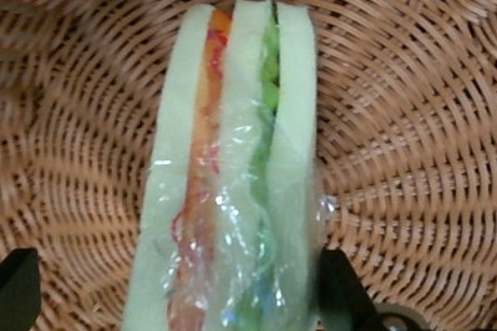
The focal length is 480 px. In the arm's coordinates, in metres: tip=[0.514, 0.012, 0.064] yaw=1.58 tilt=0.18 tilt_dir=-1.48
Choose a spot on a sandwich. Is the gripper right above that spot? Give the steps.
Sandwich: pixel (236, 209)
Spot straight below the gripper: (189, 256)
Offset right in the image ≈ 0.018 m
Offset up in the image ≈ 0.023 m
Image right, in the arm's axes = (cos(yaw), sin(yaw)) = (cos(1.58), sin(1.58)) = (-0.009, 1.000)
Image up, in the arm's axes = (-sin(yaw), cos(yaw)) = (-1.000, -0.009)
Move = offset right × image right + offset up × image up = 0.018 × (-0.009, 1.000) + 0.023 × (-1.000, -0.009) = (-0.023, 0.018) m
Goal = tip + move = (0.514, 0.012) + (-0.023, 0.018) = (0.491, 0.030) m
Distance to move = √((-0.023)² + 0.018²) = 0.029 m
Lined up (within 0.02 m)? 0.029 ≥ 0.02, so no
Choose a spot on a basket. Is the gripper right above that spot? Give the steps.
Basket: pixel (445, 108)
Spot straight below the gripper: (189, 256)
Offset right in the image ≈ 0.093 m
Offset up in the image ≈ 0.042 m
Image right, in the arm's axes = (cos(yaw), sin(yaw)) = (cos(1.58), sin(1.58)) = (-0.009, 1.000)
Image up, in the arm's axes = (-sin(yaw), cos(yaw)) = (-1.000, -0.009)
Move = offset right × image right + offset up × image up = 0.093 × (-0.009, 1.000) + 0.042 × (-1.000, -0.009) = (-0.043, 0.093) m
Goal = tip + move = (0.514, 0.012) + (-0.043, 0.093) = (0.471, 0.105) m
Distance to move = √((-0.043)² + 0.093²) = 0.102 m
Lined up (within 0.02 m)? 0.102 ≥ 0.02, so no
